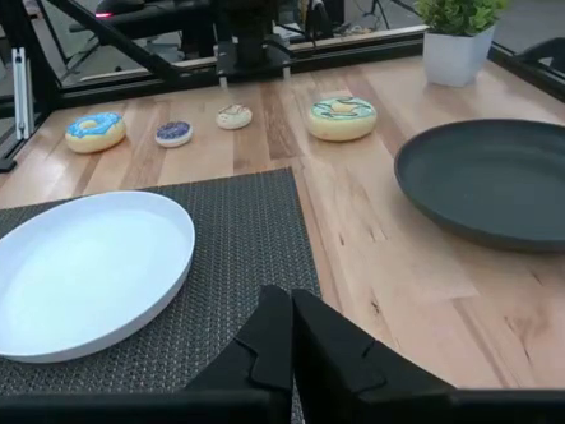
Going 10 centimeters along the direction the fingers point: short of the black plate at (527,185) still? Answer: yes
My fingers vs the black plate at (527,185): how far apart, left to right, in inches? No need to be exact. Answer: right 9 inches
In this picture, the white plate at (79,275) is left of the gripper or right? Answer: left
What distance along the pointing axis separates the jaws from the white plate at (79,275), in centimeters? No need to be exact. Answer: 23 centimeters
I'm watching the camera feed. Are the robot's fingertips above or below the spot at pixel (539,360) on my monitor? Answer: above
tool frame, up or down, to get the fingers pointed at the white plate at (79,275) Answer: down
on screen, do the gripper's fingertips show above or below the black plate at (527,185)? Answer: below
